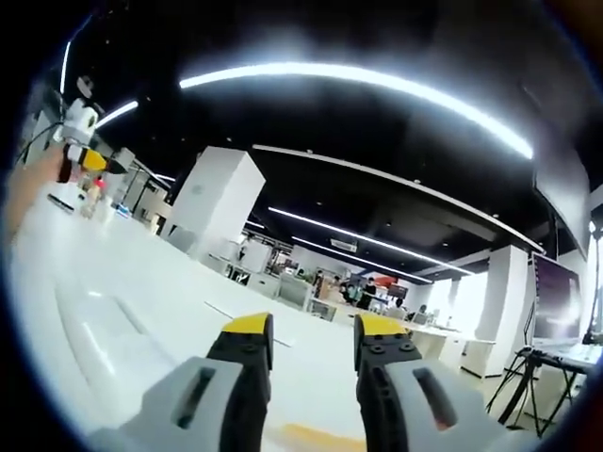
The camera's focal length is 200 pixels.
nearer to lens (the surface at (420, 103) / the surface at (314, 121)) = The surface at (420, 103).
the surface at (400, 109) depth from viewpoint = 165cm.
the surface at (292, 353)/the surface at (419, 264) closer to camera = The surface at (292, 353).
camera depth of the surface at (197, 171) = 310cm.
